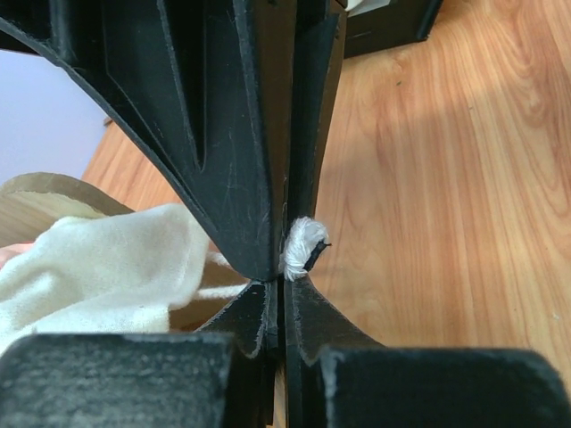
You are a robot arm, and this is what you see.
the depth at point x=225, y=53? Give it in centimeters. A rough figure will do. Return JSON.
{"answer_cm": 9}
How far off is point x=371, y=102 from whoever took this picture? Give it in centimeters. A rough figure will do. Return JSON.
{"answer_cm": 29}
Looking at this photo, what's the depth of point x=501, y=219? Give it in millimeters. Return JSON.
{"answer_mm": 184}
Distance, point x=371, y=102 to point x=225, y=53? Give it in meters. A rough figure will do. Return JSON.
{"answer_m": 0.22}
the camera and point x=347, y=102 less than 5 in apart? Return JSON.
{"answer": false}
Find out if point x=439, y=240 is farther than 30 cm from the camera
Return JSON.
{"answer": false}
